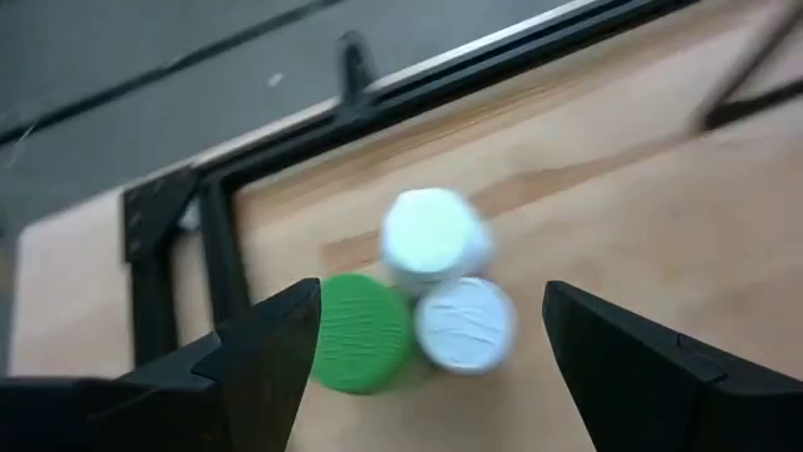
- tool tip to the green cap (centimetres): 6.2
